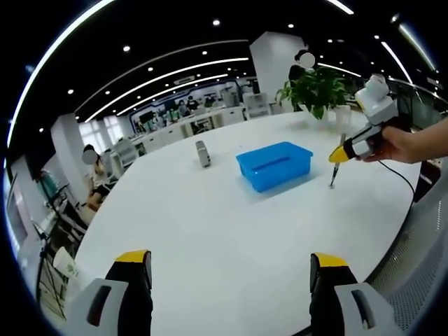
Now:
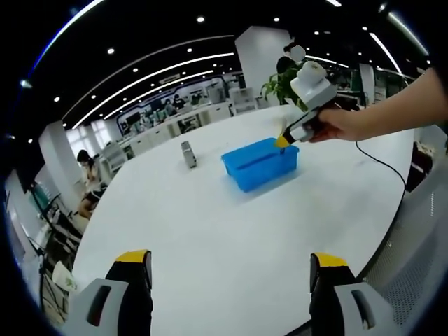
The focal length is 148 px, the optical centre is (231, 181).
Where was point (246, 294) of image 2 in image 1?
[255, 293]
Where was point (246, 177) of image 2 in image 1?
[260, 178]
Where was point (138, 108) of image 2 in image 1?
[151, 107]
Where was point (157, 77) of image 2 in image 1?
[171, 77]
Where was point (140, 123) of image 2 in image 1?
[153, 122]
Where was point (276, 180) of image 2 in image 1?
[289, 183]
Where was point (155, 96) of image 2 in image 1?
[169, 96]
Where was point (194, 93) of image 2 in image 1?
[208, 96]
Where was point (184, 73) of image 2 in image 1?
[198, 75]
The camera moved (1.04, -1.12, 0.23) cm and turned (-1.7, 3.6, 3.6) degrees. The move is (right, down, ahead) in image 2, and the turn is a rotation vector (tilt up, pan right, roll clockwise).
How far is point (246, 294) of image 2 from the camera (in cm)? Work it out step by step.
In image 1: (255, 293)
Lens distortion: too large to triangulate
Depth by eye ≈ 15.3 cm
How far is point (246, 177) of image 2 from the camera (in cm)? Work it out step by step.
In image 1: (260, 178)
Lens distortion: small
Corrected for the turn = (260, 178) rotated by (1.7, -3.6, -3.6) degrees = (250, 172)
Disparity in y = 172 - 177 = -5 px, too small to triangulate
Depth by eye ≈ 30.1 cm
